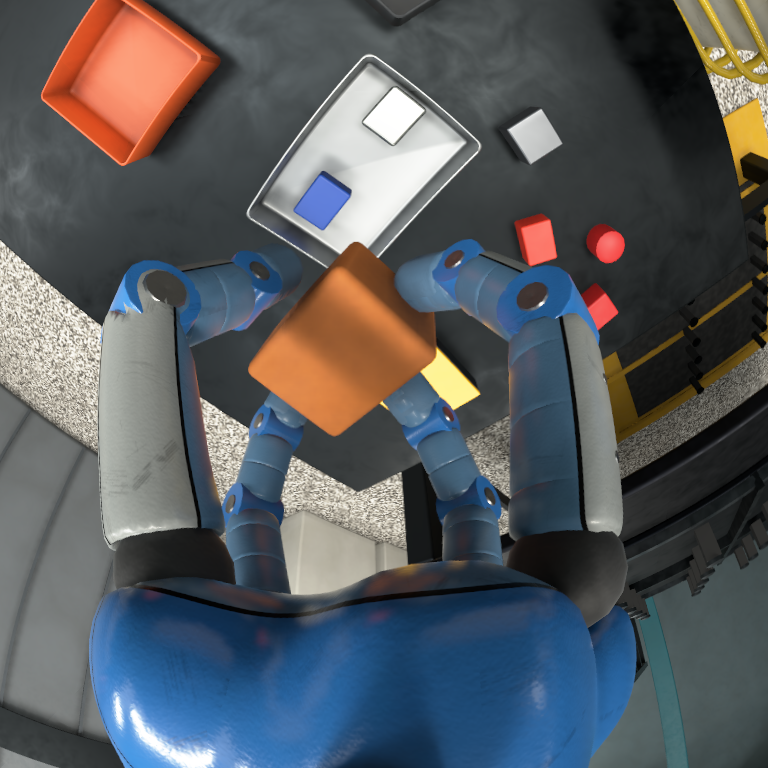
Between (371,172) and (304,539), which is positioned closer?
(371,172)

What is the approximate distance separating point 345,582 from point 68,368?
222.7cm

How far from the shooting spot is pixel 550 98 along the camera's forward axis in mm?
287

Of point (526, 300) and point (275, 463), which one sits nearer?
point (526, 300)

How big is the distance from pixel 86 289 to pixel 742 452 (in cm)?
146.7

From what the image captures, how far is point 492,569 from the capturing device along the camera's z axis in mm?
34

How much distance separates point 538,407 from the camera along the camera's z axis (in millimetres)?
56

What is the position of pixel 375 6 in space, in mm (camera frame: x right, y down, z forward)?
(-8, -344, 215)

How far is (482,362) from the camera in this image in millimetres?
534

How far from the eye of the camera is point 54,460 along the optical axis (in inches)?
67.48

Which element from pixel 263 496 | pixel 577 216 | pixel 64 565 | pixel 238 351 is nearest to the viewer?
pixel 263 496

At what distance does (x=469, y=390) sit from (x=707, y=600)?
653.7 centimetres

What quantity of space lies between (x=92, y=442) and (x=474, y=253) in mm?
2768

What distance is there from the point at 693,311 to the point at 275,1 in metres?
2.015

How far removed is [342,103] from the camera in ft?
0.971

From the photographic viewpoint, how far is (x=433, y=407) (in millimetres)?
133

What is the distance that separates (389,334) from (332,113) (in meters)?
0.329

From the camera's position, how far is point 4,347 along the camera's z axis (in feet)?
4.557

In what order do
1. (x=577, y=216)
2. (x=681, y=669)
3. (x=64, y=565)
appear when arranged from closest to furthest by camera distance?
1. (x=577, y=216)
2. (x=64, y=565)
3. (x=681, y=669)

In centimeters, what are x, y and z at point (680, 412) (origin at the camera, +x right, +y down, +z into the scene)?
(198.5, 19.1, 194.5)

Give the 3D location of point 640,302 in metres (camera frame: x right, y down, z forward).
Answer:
(0.386, -0.123, 0.461)

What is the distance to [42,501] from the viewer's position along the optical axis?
152.3cm

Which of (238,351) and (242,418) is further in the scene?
(242,418)
